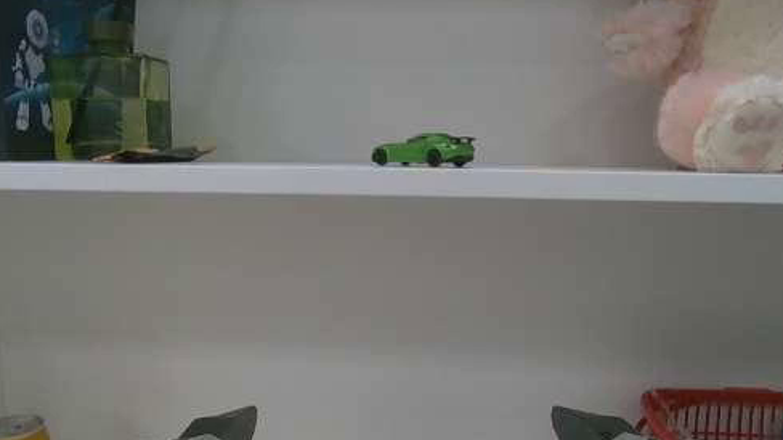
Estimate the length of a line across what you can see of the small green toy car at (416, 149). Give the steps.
Physical size ~ 7.7 cm
Opposite edges: (374, 149), (474, 151)
Apparent size = sqrt((474 - 374)**2 + (151 - 149)**2) = 100 px
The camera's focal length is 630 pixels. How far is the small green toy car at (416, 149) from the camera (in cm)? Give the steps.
Distance = focal length * physical size / apparent size = 630 * 7.7 / 100 = 48.5 cm
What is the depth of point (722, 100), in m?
0.408
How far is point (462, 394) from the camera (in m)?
0.688
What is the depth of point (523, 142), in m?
0.632
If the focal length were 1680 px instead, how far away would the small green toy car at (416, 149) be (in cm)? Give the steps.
Distance = focal length * physical size / apparent size = 1680 * 7.7 / 100 = 129.4 cm
